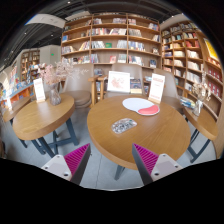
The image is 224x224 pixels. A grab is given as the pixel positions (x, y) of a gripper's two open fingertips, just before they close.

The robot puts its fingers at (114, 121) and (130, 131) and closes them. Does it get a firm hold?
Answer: Yes

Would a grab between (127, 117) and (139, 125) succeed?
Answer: No

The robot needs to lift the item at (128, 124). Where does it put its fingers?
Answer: [[115, 121], [129, 131]]

